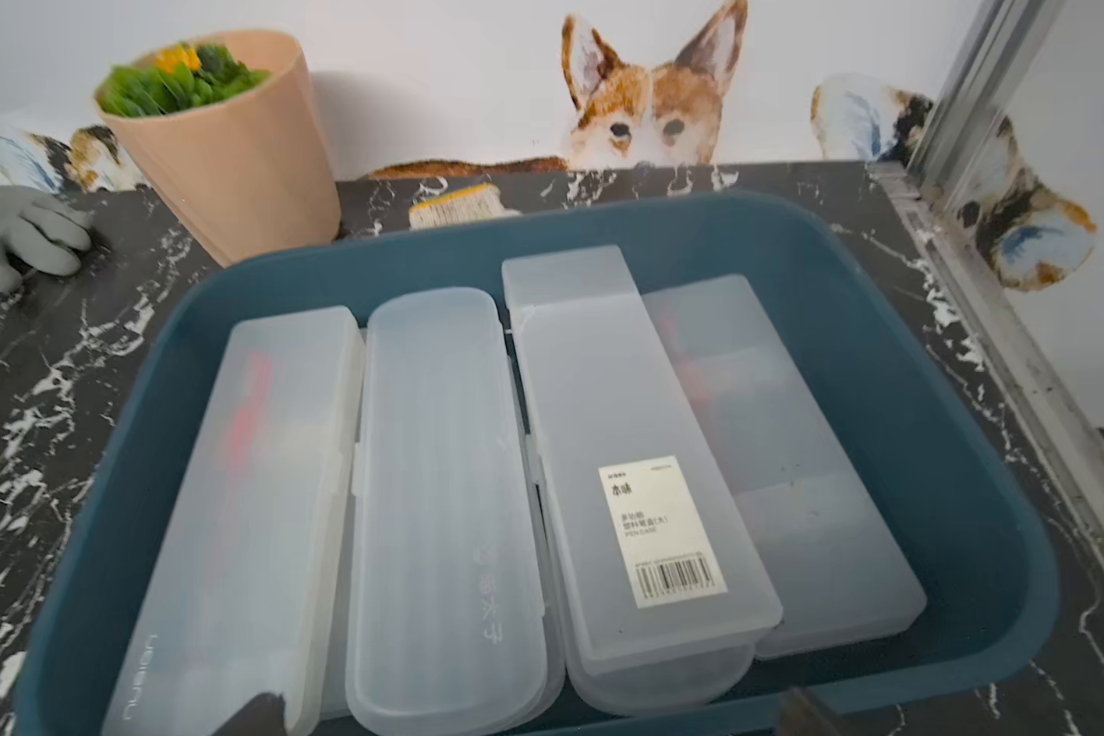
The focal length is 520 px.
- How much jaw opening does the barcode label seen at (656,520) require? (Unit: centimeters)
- Approximately 3.2 centimeters.
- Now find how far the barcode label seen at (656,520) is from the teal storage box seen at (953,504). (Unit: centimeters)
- Approximately 11.4 centimeters.
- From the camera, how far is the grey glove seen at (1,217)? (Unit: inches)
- Approximately 17.8 inches.
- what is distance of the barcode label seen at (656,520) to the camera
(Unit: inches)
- Approximately 7.9 inches.
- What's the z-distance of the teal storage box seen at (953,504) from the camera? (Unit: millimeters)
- Approximately 200 millimeters.
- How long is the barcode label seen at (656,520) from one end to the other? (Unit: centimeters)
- Approximately 5.3 centimeters.
